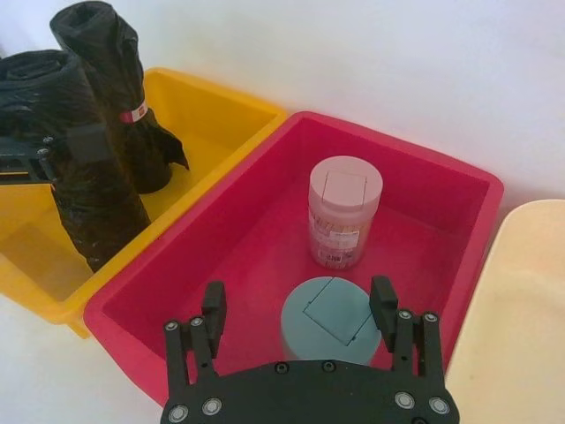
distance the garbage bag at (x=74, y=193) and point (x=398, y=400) around 217 mm
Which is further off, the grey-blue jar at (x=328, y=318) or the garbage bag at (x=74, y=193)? the garbage bag
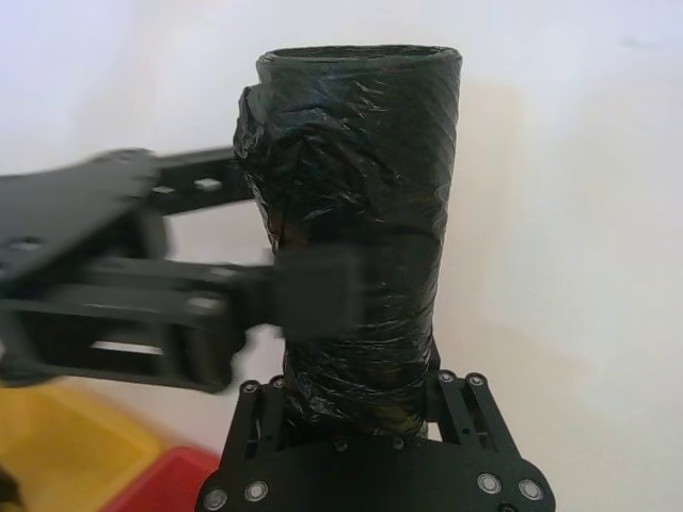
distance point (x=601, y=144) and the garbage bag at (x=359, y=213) around 132 mm
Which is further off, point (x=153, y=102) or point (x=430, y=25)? point (x=153, y=102)
